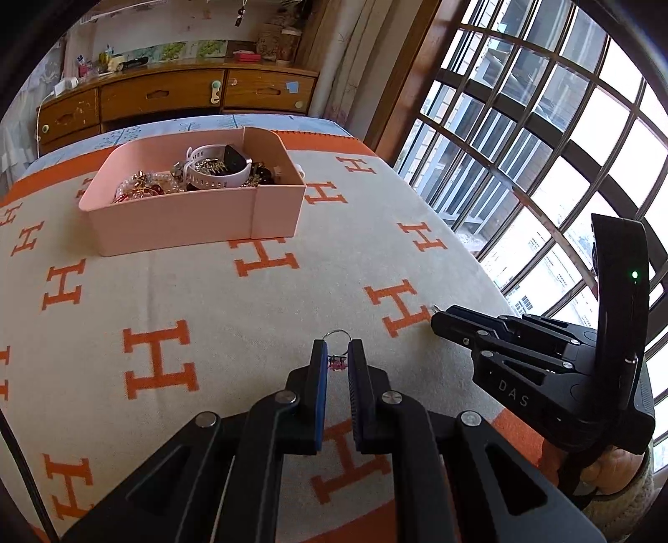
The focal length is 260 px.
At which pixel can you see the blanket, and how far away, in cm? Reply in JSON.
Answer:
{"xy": [208, 293], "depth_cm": 15.6}

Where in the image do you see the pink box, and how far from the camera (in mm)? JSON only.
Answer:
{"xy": [196, 217], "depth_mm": 159}

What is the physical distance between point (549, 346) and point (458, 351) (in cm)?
7.6

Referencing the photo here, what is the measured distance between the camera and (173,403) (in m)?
0.107

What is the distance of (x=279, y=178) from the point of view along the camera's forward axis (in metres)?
0.221

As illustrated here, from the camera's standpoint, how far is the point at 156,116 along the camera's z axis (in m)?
0.624

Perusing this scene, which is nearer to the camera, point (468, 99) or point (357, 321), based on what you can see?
point (357, 321)

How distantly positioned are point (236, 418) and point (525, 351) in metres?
0.145

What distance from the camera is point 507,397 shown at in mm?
93

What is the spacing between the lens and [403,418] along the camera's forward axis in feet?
0.225

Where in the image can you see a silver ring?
(337, 335)

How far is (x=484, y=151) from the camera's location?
53.3cm

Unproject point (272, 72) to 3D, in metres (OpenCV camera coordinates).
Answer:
(-0.213, -0.753, 0.666)

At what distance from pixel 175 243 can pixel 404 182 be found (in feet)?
1.032

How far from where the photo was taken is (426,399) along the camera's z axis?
0.493ft

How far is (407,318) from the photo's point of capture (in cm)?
18.9

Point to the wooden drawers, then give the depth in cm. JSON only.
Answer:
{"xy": [166, 96], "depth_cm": 57.7}

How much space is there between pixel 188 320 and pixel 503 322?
0.702ft

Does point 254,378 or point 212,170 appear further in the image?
point 212,170

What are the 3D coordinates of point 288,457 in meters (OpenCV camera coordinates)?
(-0.023, 0.090, 0.109)

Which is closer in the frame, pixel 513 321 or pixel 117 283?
pixel 117 283
